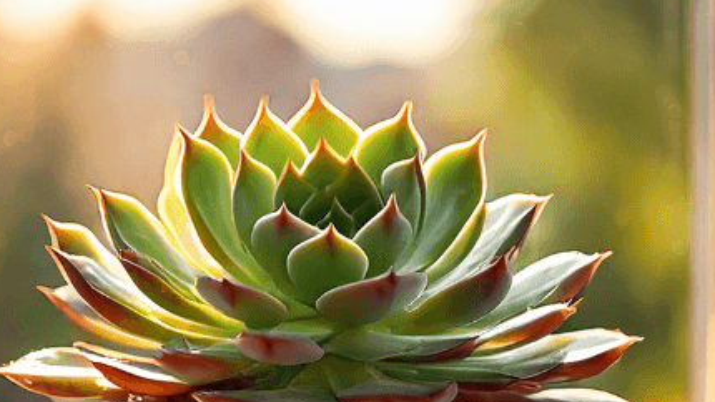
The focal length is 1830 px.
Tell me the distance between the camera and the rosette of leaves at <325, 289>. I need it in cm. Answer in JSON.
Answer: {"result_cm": 39.2}
